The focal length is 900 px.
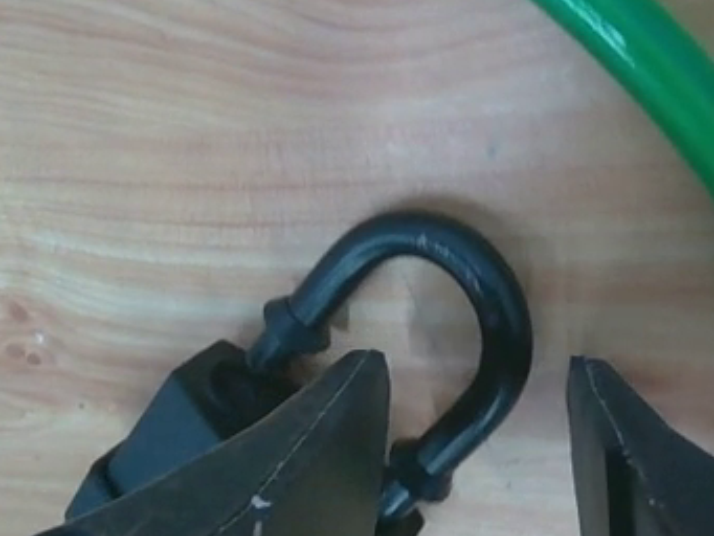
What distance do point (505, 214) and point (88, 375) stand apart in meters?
0.110

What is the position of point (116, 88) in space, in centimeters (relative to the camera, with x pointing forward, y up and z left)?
(17.5, 3.3, 4.3)

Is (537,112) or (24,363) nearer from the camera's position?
(537,112)

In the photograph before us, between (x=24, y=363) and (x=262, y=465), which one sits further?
(x=24, y=363)

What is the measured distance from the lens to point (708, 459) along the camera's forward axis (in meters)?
0.090

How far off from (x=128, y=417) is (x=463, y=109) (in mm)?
111

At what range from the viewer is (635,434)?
98 mm

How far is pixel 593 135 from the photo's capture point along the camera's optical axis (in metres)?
0.131

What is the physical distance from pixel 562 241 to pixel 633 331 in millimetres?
19

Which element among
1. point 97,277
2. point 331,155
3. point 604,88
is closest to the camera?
point 604,88

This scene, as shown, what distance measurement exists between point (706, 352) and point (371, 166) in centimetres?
6.3

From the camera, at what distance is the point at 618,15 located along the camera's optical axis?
11.4 centimetres

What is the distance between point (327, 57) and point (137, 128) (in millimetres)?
45

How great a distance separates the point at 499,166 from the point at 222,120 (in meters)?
0.053

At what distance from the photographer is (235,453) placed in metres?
0.102

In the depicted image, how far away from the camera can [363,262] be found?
0.156m

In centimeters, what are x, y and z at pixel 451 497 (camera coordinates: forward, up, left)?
(17.1, -4.4, -1.9)

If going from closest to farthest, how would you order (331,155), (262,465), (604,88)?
1. (262,465)
2. (604,88)
3. (331,155)

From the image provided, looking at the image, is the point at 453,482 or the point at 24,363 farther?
the point at 24,363

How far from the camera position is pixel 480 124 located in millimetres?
140

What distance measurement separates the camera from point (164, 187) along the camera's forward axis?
17.8cm

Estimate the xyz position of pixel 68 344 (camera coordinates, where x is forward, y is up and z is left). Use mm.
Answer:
(209, -17, 61)

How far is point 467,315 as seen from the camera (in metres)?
0.154
